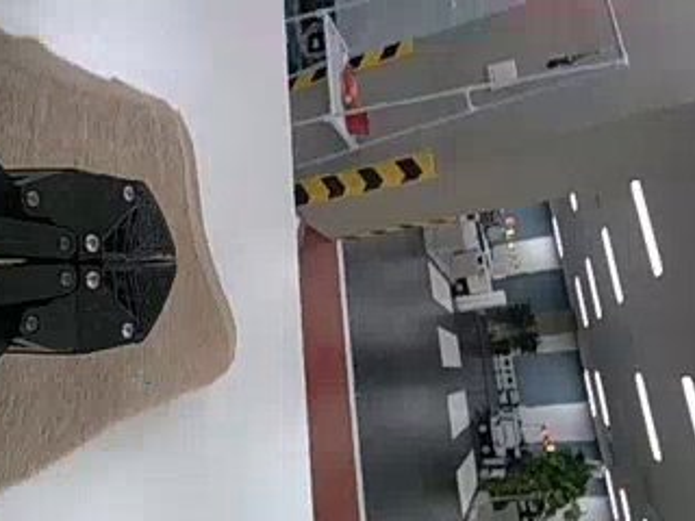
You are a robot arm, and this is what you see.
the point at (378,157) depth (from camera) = 2.2 metres.
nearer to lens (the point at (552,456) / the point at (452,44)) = The point at (452,44).
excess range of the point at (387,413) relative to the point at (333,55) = 1.6 metres.
